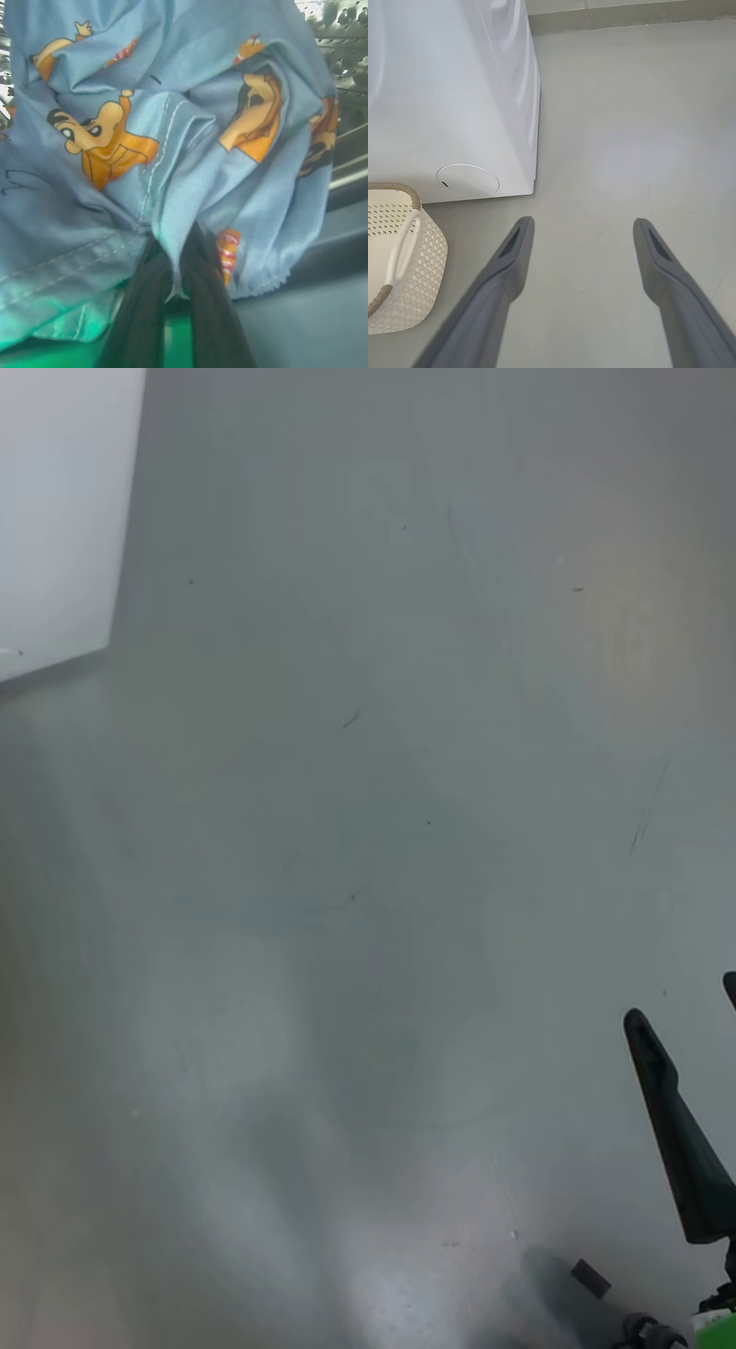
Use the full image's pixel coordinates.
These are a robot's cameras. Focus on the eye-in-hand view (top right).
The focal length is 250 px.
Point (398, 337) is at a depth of 40 centimetres.
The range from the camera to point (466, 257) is 46 centimetres.
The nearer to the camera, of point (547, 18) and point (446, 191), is point (446, 191).
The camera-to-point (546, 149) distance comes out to 58 centimetres.
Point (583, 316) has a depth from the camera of 37 centimetres.
